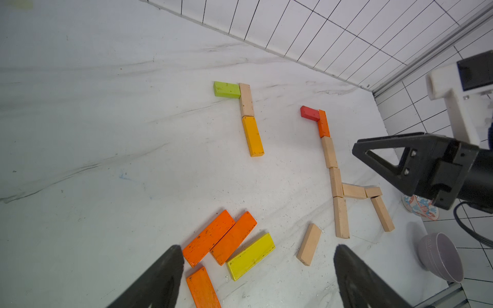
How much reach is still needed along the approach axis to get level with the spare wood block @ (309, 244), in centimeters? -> 17.7 centimetres.
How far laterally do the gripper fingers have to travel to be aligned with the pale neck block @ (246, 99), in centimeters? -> Left by 2.1 centimetres.
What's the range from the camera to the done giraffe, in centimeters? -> 45.5 centimetres.
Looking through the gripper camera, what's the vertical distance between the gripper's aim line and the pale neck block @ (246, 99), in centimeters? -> Up by 1.0 centimetres.
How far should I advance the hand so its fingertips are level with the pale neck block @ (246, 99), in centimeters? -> 36.7 centimetres.
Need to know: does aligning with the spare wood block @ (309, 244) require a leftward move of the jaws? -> No.
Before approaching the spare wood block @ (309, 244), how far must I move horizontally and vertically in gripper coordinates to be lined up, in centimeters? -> Right by 11.1 centimetres, then down by 22.5 centimetres.
